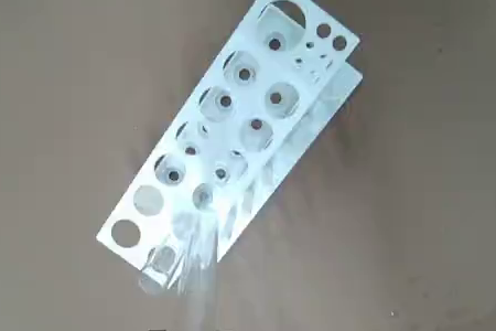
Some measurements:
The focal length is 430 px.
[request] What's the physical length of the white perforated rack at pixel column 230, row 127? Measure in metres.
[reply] 0.222 m
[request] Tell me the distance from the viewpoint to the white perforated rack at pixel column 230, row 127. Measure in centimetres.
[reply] 29.2 cm
